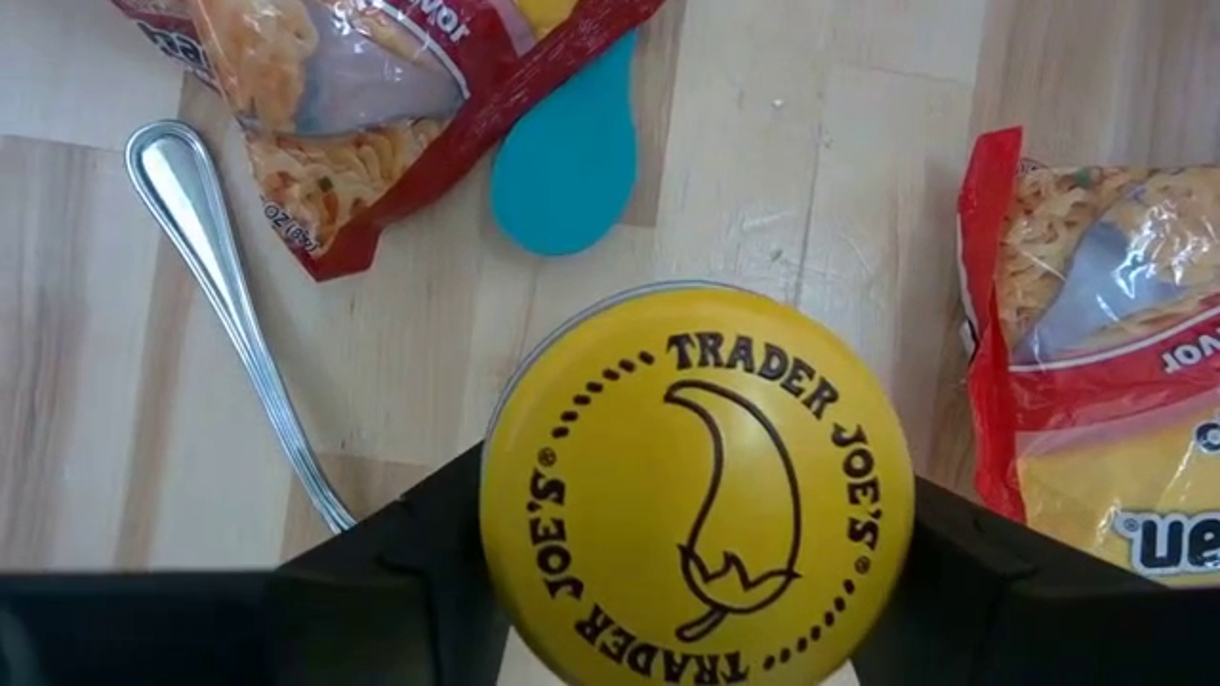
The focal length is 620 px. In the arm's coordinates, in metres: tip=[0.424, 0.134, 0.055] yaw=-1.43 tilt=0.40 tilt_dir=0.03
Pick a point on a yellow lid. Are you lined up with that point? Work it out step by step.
Yellow lid: pixel (696, 507)
Spot straight below the gripper: (670, 450)
Error right in the image ≈ -0.004 m
Error up in the image ≈ 0.000 m
Image right, in the arm's axes = (cos(yaw), sin(yaw)) = (cos(-1.43), sin(-1.43)) = (0.140, -0.990)
Image up, in the arm's axes = (-sin(yaw), cos(yaw)) = (0.990, 0.140)
Move = error right × image right + error up × image up = -0.004 × (0.140, -0.990) + 0.000 × (0.990, 0.140) = (-0.001, 0.004) m
New position = tip + move = (0.424, 0.134) + (-0.001, 0.004) = (0.423, 0.138) m
Distance to move = √((-0.001)² + 0.004²) = 0.004 m
Lined up (within 0.02 m)? 0.004 < 0.02, so yes
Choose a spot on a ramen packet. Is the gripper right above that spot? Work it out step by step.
Ramen packet: pixel (374, 86)
Spot straight below the gripper: (670, 450)
Error right in the image ≈ -0.060 m
Error up in the image ≈ 0.074 m
Image right, in the arm's axes = (cos(yaw), sin(yaw)) = (cos(-1.43), sin(-1.43)) = (0.140, -0.990)
Image up, in the arm's axes = (-sin(yaw), cos(yaw)) = (0.990, 0.140)
Move = error right × image right + error up × image up = -0.060 × (0.140, -0.990) + 0.074 × (0.990, 0.140) = (0.065, 0.070) m
New position = tip + move = (0.424, 0.134) + (0.065, 0.070) = (0.489, 0.204) m
Distance to move = √(0.065² + 0.070²) = 0.096 m
Lined up (within 0.02 m)? 0.096 ≥ 0.02, so no
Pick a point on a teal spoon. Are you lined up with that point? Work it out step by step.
Teal spoon: pixel (565, 161)
Spot straight below the gripper: (670, 450)
Error right in the image ≈ -0.021 m
Error up in the image ≈ 0.069 m
Image right, in the arm's axes = (cos(yaw), sin(yaw)) = (cos(-1.43), sin(-1.43)) = (0.140, -0.990)
Image up, in the arm's axes = (-sin(yaw), cos(yaw)) = (0.990, 0.140)
Move = error right × image right + error up × image up = -0.021 × (0.140, -0.990) + 0.069 × (0.990, 0.140) = (0.065, 0.030) m
New position = tip + move = (0.424, 0.134) + (0.065, 0.030) = (0.489, 0.164) m
Distance to move = √(0.065² + 0.030²) = 0.072 m
Lined up (within 0.02 m)? 0.072 ≥ 0.02, so no
